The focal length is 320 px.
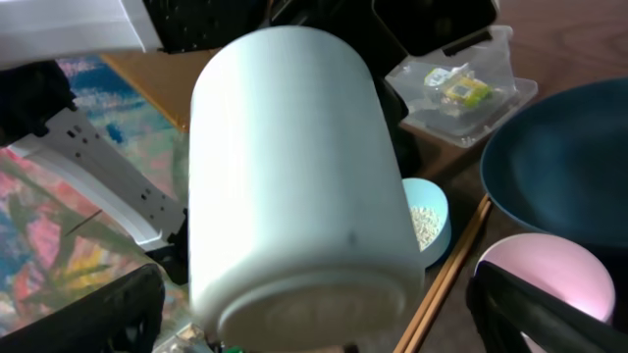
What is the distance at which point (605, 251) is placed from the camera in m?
0.251

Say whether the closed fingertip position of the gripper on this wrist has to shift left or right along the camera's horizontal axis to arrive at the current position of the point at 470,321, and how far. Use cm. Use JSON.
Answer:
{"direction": "right", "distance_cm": 15.0}

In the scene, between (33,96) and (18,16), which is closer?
(18,16)

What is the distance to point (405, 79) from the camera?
21.39 inches

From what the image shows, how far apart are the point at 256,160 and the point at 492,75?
0.495 meters

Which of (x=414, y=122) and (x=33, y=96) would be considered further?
(x=414, y=122)

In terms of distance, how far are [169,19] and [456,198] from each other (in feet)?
1.183

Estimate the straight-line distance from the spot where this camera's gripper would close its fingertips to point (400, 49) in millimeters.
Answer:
123

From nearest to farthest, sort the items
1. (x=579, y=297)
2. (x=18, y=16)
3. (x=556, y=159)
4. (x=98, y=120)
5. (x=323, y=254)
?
(x=323, y=254) → (x=579, y=297) → (x=18, y=16) → (x=556, y=159) → (x=98, y=120)

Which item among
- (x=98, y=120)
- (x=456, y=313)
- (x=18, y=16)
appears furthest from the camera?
(x=98, y=120)

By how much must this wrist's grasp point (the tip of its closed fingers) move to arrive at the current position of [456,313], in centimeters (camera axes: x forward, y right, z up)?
(21.5, 14.3, -10.1)

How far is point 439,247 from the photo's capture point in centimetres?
33.8

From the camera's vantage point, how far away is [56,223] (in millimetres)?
1044

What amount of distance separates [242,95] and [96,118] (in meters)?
1.033

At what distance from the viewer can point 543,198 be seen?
0.330 meters

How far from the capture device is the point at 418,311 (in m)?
0.331

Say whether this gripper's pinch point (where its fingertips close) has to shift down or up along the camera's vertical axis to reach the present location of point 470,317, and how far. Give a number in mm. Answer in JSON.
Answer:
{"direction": "down", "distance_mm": 100}

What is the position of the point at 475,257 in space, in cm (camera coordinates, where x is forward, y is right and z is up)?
(33.5, 17.4, -8.7)

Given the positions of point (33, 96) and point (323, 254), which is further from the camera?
point (33, 96)

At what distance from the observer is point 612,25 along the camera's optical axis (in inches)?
17.30

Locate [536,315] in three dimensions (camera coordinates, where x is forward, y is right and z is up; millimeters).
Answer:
(67, 48, -30)

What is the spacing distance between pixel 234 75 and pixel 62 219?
1.251m

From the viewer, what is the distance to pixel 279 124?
8.3 centimetres

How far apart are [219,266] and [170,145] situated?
3.365 ft

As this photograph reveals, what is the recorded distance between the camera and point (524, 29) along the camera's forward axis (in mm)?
548

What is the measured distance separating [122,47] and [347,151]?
0.793 ft

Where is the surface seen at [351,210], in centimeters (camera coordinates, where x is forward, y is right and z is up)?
(7.3, 0.9, -0.8)
